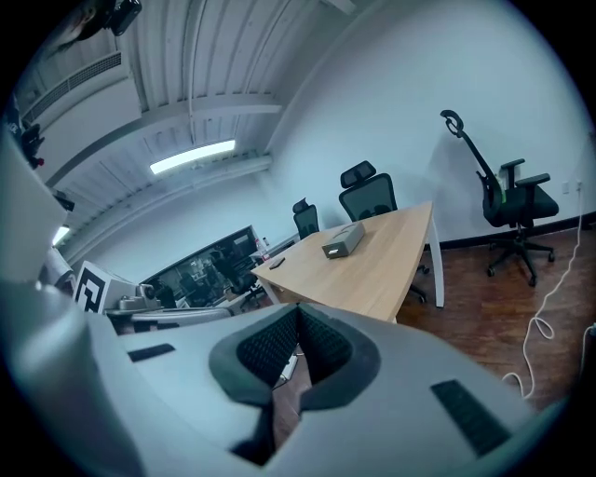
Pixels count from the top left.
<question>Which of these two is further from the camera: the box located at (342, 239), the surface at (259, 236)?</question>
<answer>The surface at (259, 236)</answer>
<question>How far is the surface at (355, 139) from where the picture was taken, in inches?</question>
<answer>55.7 inches</answer>
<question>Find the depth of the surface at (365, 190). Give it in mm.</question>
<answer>1223 millimetres</answer>
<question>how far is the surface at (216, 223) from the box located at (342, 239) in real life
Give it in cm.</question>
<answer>300.5 centimetres</answer>
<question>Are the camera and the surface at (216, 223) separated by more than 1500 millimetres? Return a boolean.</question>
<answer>True</answer>
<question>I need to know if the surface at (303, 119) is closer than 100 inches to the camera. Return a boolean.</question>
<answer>True</answer>
